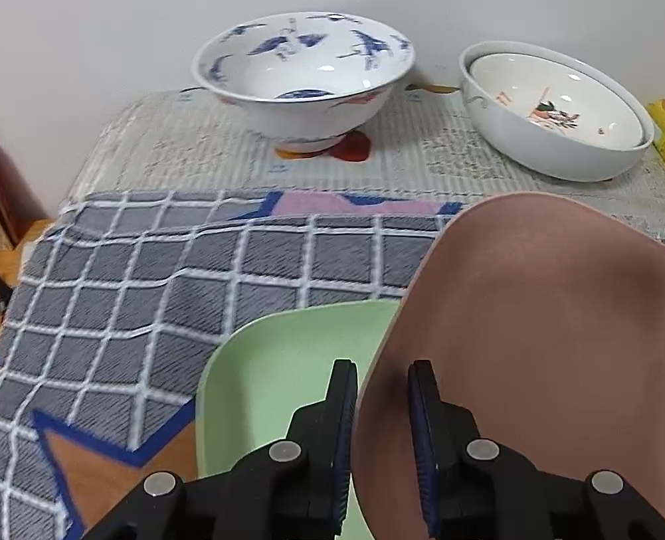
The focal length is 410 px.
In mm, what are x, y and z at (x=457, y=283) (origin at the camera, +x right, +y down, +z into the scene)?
(44, 5, 139)

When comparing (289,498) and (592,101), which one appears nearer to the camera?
(289,498)

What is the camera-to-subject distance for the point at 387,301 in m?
0.226

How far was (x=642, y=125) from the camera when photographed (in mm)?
286

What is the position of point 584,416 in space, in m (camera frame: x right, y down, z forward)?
(0.090, 0.054, 0.122)

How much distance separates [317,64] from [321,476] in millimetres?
385

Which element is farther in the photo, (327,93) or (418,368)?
(327,93)

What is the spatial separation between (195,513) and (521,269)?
0.137m

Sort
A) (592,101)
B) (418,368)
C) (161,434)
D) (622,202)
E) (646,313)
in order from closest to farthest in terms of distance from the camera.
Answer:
(418,368), (646,313), (161,434), (622,202), (592,101)

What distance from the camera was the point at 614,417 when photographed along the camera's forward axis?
12.0cm

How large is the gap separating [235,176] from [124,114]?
19.6 cm

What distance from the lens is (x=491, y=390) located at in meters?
0.126

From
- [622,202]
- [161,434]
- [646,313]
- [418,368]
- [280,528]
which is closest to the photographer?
[280,528]

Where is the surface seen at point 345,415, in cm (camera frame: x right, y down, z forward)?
(0.3, 3.3, 9.0)

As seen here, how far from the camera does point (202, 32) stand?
368 mm

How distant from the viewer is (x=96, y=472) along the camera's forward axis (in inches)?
6.61

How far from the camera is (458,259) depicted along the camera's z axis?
139mm

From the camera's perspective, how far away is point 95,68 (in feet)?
1.269

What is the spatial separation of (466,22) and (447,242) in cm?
34.6

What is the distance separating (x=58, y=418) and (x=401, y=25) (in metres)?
0.441

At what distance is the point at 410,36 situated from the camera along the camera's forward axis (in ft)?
1.225

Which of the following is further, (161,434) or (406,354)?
(161,434)

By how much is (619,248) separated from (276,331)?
6.82 inches
